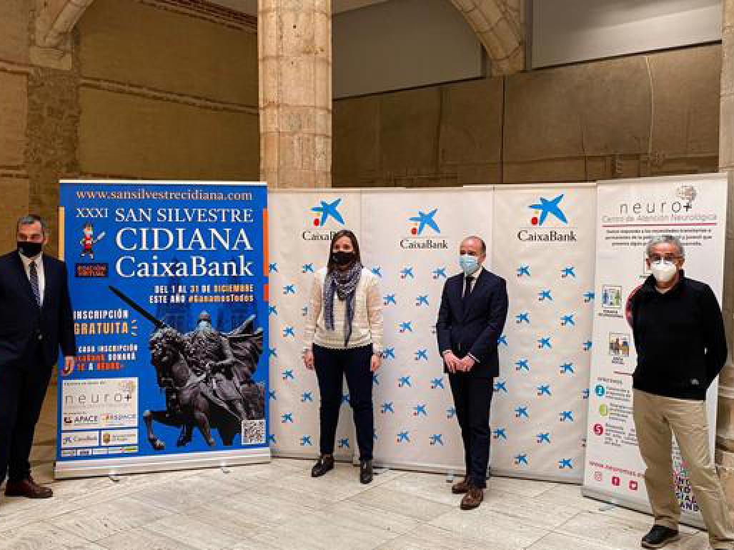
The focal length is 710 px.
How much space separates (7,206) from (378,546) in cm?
690

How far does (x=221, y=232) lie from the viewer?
5107mm

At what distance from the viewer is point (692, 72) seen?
8.51 m

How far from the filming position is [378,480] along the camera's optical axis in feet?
15.7

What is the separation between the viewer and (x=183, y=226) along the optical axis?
16.5 feet

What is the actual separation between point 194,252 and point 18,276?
3.86 ft

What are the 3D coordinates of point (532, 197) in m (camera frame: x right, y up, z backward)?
(1.10, 0.52, -4.76)

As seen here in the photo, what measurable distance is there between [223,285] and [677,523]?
325 centimetres

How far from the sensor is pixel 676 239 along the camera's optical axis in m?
3.51

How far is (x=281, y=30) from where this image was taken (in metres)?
5.65

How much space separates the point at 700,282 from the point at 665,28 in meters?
6.26

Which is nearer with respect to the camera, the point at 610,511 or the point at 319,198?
the point at 610,511

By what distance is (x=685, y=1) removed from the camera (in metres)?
8.48

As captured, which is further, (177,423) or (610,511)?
(177,423)

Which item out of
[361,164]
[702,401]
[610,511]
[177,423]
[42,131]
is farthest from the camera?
[361,164]

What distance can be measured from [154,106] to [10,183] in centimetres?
233

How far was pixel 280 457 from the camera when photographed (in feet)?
17.4

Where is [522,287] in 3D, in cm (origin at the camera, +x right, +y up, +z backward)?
(105, -8, -480)

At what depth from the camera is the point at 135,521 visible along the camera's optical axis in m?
4.06

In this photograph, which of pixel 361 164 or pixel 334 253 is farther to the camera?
pixel 361 164

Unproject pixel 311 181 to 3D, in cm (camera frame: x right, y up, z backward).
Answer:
(-45, 77, -583)

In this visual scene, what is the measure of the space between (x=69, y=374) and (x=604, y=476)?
3.57m

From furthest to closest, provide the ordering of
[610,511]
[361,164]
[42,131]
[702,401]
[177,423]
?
[361,164], [42,131], [177,423], [610,511], [702,401]
